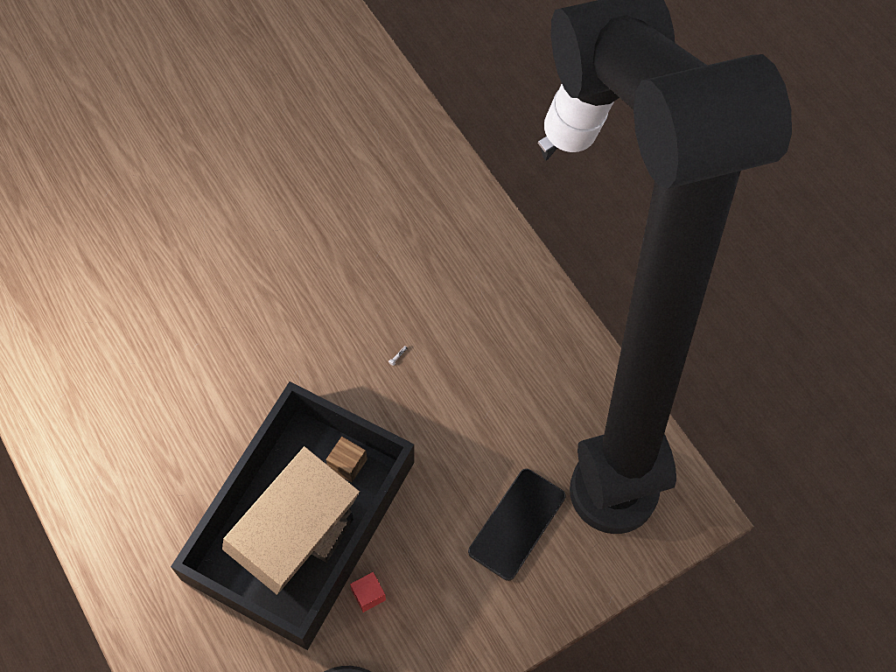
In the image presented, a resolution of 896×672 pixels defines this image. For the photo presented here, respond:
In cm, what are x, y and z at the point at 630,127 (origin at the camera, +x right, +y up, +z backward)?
(46.2, 52.8, -289.6)

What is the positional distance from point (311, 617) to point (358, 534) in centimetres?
12.4

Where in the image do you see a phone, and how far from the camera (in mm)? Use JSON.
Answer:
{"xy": [516, 524], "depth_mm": 1601}

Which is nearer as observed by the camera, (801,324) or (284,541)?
(284,541)

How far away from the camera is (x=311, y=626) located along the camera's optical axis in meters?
1.48

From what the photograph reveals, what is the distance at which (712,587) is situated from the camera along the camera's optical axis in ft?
7.84

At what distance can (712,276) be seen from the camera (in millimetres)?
2713

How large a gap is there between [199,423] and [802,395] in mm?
1484

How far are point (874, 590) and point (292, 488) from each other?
1.46 metres

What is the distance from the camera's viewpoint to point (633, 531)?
160.9 centimetres

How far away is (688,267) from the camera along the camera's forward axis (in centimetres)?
110.1

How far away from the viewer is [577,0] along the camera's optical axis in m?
3.07

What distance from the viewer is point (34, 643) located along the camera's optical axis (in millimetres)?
2310

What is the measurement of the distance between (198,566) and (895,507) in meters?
1.59

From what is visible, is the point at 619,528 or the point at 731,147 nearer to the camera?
the point at 731,147

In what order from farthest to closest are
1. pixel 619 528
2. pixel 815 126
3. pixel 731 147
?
1. pixel 815 126
2. pixel 619 528
3. pixel 731 147

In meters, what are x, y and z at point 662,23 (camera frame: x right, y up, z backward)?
(0.219, 0.319, -1.168)

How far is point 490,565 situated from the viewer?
1575mm
